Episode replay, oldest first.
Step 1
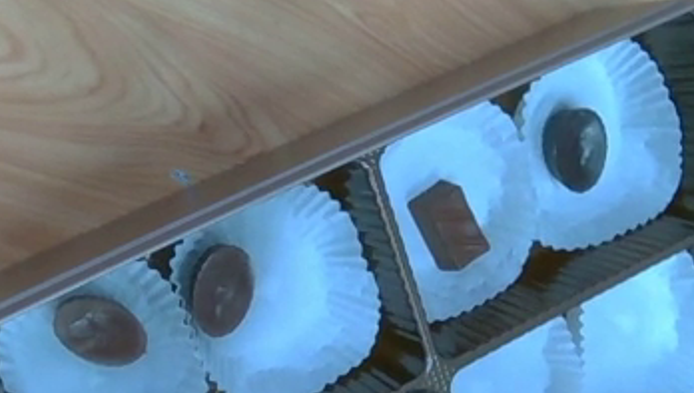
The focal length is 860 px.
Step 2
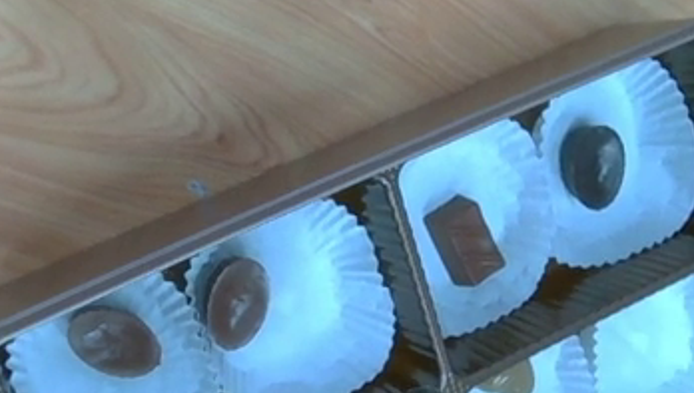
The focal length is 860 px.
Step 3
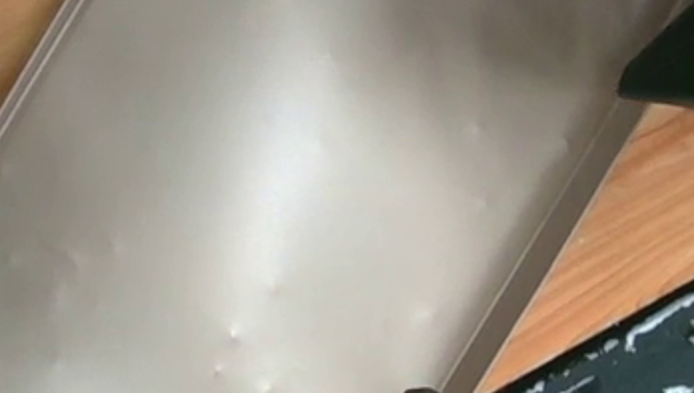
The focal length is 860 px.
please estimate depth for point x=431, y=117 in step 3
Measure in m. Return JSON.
{"estimate_m": 0.348}

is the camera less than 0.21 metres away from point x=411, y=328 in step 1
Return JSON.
{"estimate": false}

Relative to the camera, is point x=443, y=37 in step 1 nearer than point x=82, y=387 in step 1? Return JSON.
{"estimate": false}

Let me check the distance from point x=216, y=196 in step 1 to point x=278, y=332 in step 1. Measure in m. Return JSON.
{"estimate_m": 0.071}

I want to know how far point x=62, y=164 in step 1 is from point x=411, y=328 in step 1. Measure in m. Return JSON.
{"estimate_m": 0.149}

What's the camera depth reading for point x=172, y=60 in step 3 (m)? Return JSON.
{"estimate_m": 0.309}

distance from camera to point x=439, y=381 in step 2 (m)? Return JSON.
{"estimate_m": 0.340}

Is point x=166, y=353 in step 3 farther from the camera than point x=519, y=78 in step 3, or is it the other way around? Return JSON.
{"estimate": "point x=519, y=78 in step 3"}

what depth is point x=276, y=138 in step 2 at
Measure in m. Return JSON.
{"estimate_m": 0.350}

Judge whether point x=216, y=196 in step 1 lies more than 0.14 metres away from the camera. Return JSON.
{"estimate": true}

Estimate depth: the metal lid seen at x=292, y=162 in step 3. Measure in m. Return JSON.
{"estimate_m": 0.328}

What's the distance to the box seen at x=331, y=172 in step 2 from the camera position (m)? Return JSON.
{"estimate_m": 0.310}

